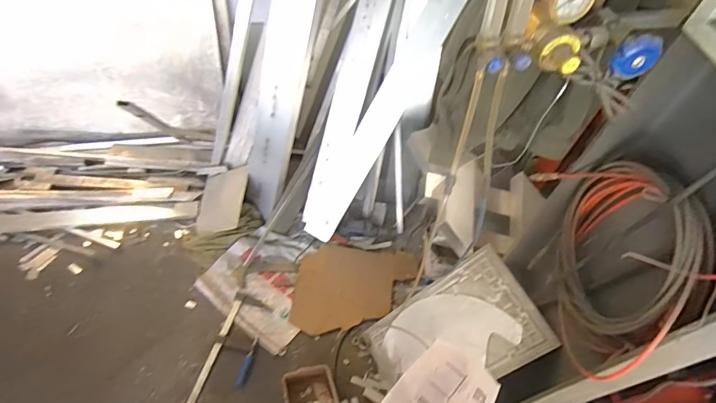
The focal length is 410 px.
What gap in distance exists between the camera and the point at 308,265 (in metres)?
1.653

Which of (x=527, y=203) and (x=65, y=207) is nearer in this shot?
(x=527, y=203)

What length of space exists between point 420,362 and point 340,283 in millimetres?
837

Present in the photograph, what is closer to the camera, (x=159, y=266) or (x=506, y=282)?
(x=506, y=282)

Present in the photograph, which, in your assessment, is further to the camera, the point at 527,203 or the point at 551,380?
the point at 527,203

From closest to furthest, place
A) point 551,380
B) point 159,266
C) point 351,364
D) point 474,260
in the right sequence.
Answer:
point 551,380 < point 474,260 < point 351,364 < point 159,266

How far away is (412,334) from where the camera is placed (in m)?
1.390

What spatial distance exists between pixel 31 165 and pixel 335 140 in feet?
4.436

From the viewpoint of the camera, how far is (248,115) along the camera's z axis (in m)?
1.643

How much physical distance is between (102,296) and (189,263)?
34.9 centimetres

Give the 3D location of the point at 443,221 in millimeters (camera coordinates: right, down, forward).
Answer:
(280, 68, 1360)

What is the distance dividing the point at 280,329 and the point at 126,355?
56.9 centimetres

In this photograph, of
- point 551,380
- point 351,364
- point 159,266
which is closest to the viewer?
point 551,380

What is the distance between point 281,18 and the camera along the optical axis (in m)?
1.300

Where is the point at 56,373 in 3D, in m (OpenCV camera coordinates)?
(-1.074, 0.612, 1.398)

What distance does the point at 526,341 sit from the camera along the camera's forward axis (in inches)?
47.00

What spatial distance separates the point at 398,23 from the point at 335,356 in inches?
48.31

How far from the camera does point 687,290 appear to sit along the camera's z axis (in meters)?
0.695

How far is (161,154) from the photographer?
6.012ft

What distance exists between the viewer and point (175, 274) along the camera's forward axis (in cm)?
160.2

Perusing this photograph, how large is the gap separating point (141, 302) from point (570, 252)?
1482 mm

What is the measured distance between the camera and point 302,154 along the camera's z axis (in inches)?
69.70

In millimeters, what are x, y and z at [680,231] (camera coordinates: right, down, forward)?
(538, 50, 713)
